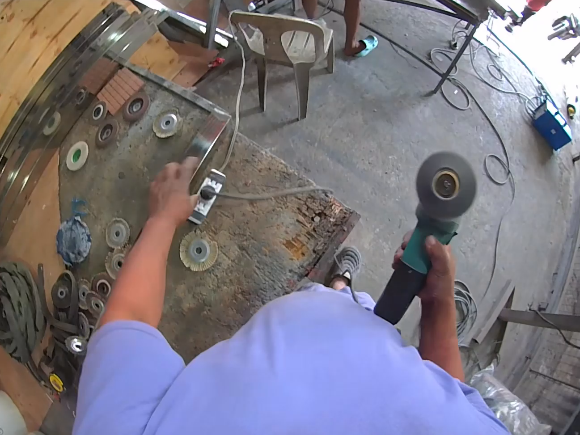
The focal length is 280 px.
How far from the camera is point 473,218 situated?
1.378 metres

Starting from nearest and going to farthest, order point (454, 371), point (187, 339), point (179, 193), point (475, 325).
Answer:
point (454, 371), point (179, 193), point (187, 339), point (475, 325)

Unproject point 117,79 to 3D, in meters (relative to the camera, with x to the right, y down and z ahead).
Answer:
(-0.545, -0.465, 0.688)

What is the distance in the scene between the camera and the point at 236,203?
2.070 ft

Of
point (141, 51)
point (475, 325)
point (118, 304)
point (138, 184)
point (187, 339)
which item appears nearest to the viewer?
point (118, 304)

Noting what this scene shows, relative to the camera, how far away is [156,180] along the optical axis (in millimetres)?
511

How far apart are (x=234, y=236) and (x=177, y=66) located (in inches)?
51.92

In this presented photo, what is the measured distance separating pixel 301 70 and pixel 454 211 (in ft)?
3.429

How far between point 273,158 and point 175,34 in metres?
1.314

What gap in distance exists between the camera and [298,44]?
3.790 feet

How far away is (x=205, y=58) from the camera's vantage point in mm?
1476

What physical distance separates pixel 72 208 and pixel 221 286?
52.0cm

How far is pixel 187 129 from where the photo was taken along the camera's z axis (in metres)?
0.661

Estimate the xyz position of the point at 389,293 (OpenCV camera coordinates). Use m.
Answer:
(0.157, 0.115, 0.396)

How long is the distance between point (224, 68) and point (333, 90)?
69.6cm

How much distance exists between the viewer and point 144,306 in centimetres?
32.2

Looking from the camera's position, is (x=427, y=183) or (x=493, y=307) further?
(x=493, y=307)

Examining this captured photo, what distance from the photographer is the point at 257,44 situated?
1.095 meters

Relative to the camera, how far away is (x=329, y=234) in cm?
62.3

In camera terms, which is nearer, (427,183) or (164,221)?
(427,183)

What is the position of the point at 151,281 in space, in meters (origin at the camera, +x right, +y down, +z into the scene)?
(-0.202, 0.095, 0.363)

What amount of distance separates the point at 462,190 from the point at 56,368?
1.051 m

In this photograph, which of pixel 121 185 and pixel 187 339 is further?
pixel 121 185
